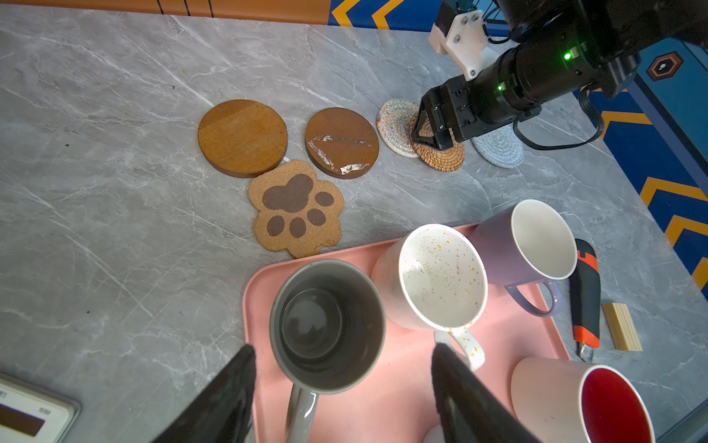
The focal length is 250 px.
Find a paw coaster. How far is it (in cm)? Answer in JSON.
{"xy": [297, 209], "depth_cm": 31.2}
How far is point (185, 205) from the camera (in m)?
0.29
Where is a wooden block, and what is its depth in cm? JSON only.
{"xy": [620, 326], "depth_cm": 35.4}
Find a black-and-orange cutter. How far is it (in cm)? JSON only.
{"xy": [583, 295], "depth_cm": 35.7}
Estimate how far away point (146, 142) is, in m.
0.30
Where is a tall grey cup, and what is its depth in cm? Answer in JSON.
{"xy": [325, 326], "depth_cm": 27.0}
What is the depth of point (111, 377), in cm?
22.2
